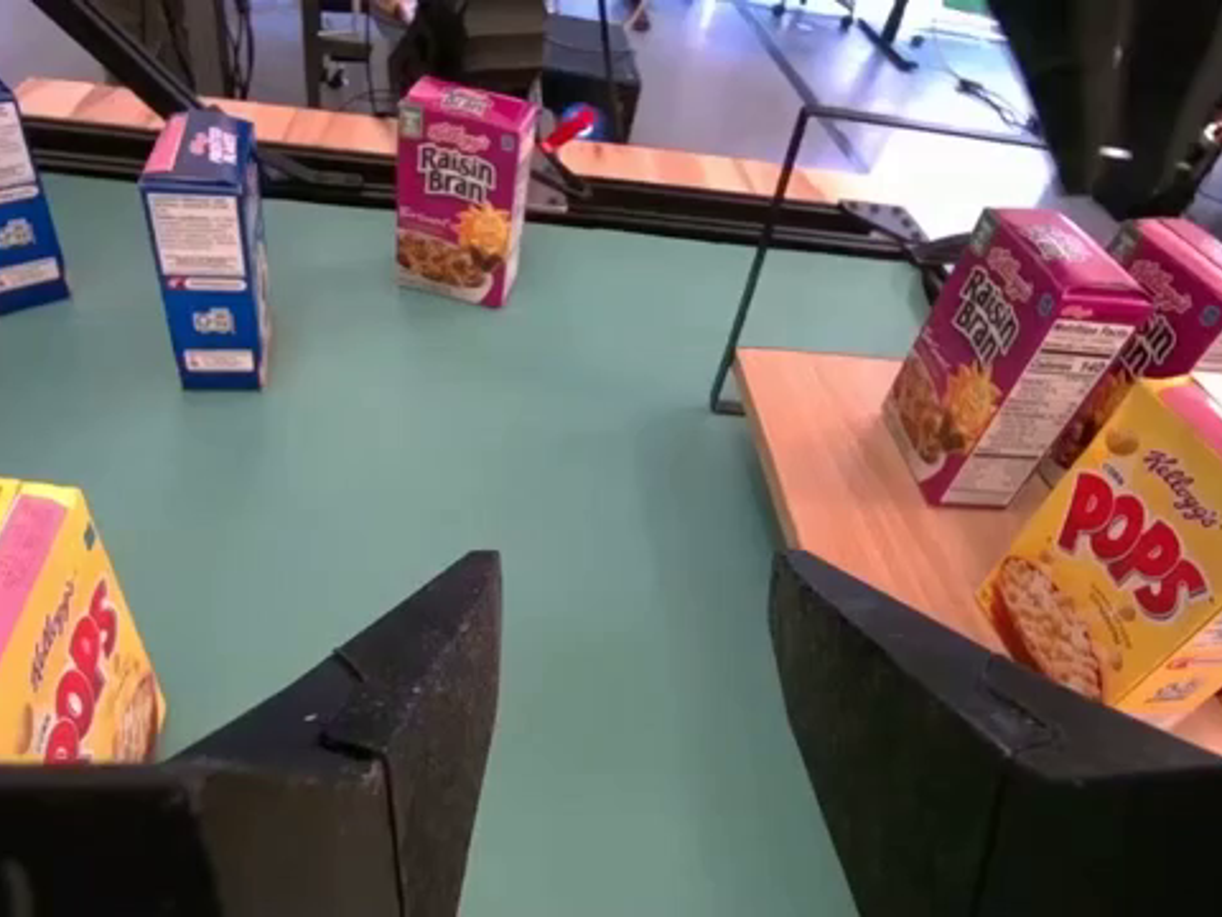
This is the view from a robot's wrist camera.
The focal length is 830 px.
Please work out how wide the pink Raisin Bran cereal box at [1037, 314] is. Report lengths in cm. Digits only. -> 7.8
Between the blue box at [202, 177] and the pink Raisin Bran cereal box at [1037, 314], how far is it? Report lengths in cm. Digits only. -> 36.3
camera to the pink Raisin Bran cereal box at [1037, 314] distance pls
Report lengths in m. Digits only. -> 0.331
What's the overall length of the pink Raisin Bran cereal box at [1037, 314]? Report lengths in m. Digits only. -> 0.128
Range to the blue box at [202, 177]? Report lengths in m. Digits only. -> 0.371
